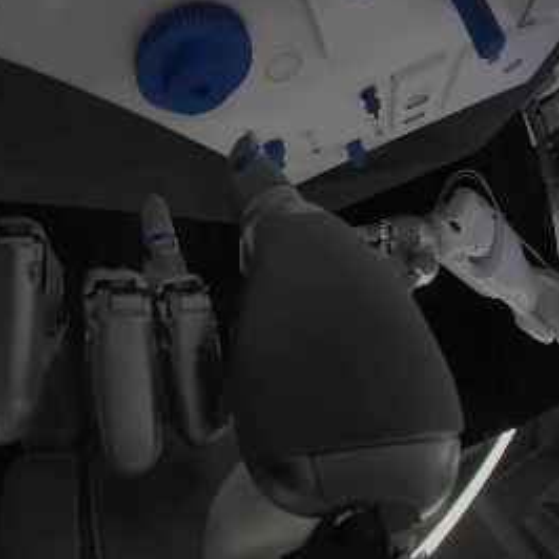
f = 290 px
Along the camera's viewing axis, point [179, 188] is 29 cm out.
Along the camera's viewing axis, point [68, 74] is 10 cm out.
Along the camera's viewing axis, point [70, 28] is 8 cm out.
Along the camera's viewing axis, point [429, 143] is 43 cm out.
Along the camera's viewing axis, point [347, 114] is 25 cm out.
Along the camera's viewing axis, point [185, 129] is 19 cm out.
